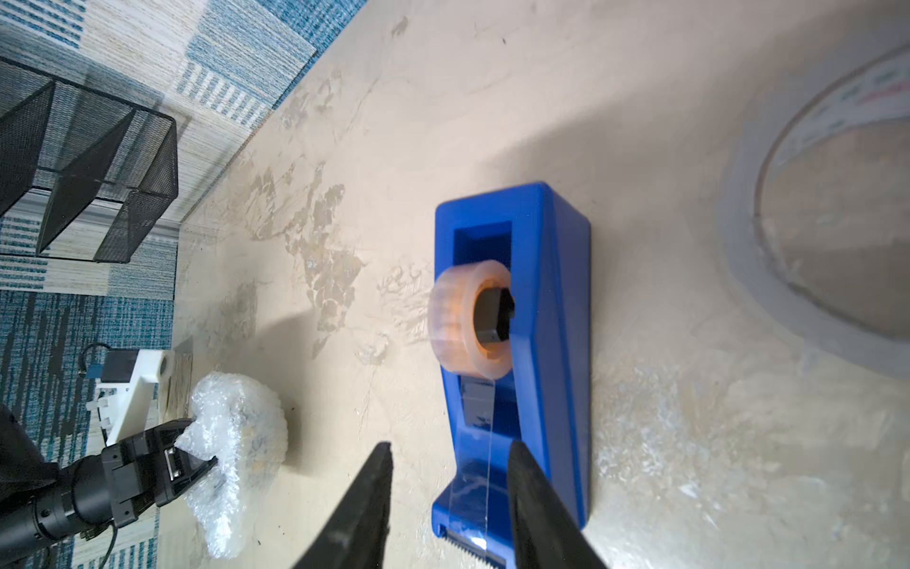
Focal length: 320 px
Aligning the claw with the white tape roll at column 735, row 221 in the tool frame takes 13 cm right and 5 cm up.
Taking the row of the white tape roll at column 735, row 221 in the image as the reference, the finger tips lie below it.
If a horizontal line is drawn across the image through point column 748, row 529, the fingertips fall above it.
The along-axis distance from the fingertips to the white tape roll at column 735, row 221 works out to 8 cm.
